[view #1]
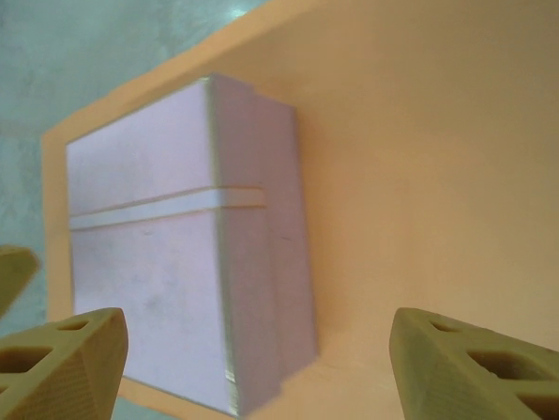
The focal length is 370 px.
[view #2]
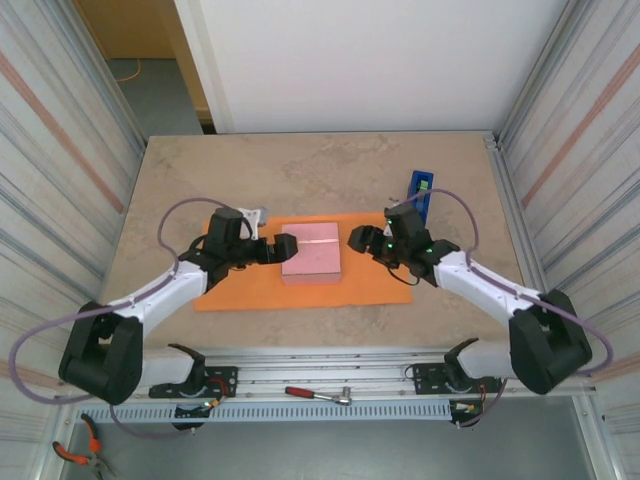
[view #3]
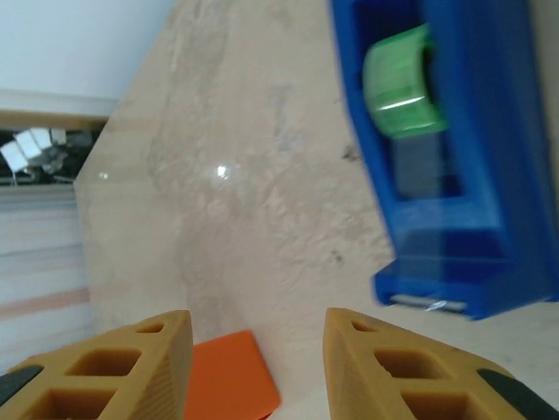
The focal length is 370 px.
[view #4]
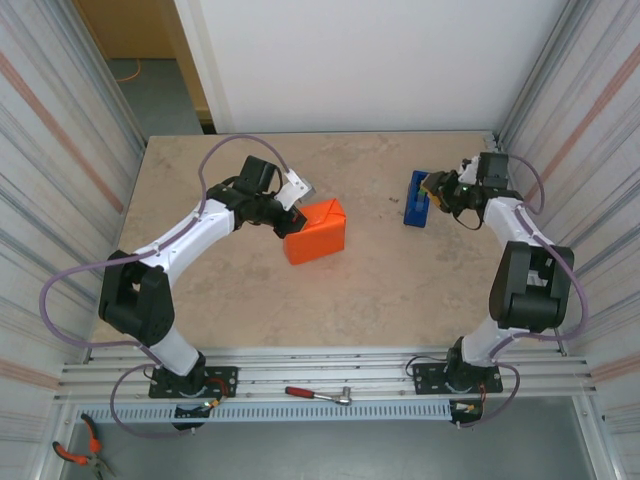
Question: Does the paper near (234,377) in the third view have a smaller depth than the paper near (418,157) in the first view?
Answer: no

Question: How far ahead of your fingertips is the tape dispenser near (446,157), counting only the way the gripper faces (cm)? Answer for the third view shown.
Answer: 6.4 cm

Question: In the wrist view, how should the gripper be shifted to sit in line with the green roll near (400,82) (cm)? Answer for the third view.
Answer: right: 5.0 cm / up: 4.8 cm

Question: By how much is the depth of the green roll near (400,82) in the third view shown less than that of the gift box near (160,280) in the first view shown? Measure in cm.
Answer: 5.5 cm

